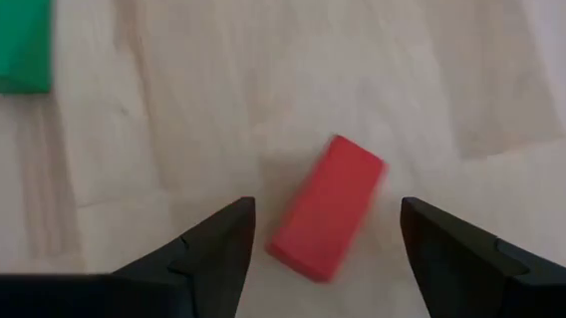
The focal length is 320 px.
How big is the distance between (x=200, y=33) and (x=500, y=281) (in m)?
0.154

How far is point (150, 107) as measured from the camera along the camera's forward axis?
6.26 inches

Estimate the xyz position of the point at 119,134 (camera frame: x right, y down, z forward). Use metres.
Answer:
(-0.079, -0.012, 0.160)

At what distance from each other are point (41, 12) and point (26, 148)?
6.8 cm

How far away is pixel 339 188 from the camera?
13.7 centimetres

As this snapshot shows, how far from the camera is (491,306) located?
0.062m

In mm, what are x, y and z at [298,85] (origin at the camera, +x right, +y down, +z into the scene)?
(7, -35, 152)

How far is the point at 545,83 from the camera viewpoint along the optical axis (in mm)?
141

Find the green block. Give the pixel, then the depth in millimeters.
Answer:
(14, 37), 156 millimeters

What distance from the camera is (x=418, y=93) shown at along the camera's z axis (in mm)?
146

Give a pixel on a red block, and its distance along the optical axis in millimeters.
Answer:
[328, 206], 134 millimeters

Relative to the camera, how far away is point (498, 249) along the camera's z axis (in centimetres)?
6.7

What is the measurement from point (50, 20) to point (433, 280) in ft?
0.673

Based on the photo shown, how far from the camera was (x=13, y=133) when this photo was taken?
0.165m

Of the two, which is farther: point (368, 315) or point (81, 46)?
point (81, 46)

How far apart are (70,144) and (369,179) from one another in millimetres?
144

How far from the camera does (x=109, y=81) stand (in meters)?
0.162
